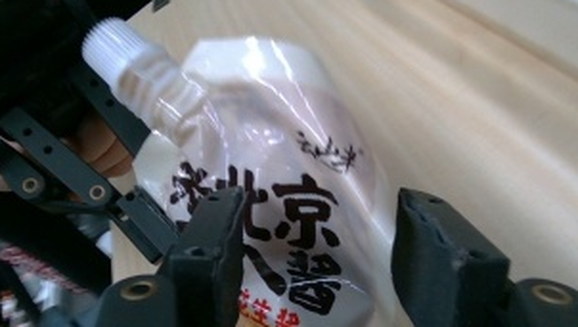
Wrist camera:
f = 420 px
distance from the spout at pixel column 127, row 52 to the surface at column 513, row 123?

About 16.1 centimeters

The spout at pixel column 127, row 52 is how far from the camera?

About 14.7 centimeters

Estimate how far the pouch at pixel column 276, row 197 lies from the surface at column 152, row 188 in the physical scene.

About 5.2 centimeters

What's the range from the camera to the pouch at pixel column 276, row 197?

About 11.6 centimeters

Depth to the surface at column 58, row 262, please.

About 51.8 centimeters

depth from camera for the surface at column 513, row 123

About 18.5 centimeters

When you look at this picture and think about how far things are from the camera, which would you say is nearer, the surface at column 136, row 146 or the surface at column 123, row 0?

The surface at column 136, row 146

How far does the camera sit from the surface at column 152, row 188?

About 14.4 centimeters

